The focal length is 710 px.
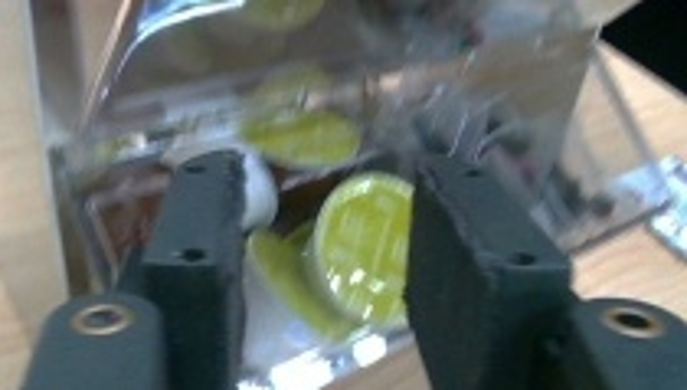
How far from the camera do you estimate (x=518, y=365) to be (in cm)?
8.6

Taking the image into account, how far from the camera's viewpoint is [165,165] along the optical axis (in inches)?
9.58

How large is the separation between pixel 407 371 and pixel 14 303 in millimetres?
177

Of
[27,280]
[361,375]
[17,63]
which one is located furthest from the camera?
[361,375]

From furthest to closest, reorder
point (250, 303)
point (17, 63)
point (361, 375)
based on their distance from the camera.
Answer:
point (361, 375)
point (250, 303)
point (17, 63)

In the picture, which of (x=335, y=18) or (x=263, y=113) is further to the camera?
(x=263, y=113)

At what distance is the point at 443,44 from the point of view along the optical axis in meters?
0.266

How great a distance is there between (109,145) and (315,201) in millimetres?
79

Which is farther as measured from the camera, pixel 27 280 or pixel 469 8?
pixel 27 280

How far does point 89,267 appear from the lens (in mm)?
199

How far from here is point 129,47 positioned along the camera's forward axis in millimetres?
153

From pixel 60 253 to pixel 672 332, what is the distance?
0.178 m

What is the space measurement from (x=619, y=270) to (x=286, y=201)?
0.246 meters

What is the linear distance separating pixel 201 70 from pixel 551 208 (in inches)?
8.11

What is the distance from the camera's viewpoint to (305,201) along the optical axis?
26.1 cm

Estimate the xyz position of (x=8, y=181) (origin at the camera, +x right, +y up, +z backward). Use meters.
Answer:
(-0.118, 0.005, -0.241)

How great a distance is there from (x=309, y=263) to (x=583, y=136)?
0.179 meters

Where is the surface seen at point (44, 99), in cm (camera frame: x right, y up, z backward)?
(-7.9, 2.5, -18.2)

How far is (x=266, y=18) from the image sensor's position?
17.0 cm

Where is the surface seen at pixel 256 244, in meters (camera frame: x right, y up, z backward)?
(-0.030, -0.017, -0.240)

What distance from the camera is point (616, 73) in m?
0.606

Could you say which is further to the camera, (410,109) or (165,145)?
(410,109)

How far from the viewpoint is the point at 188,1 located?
0.467 feet
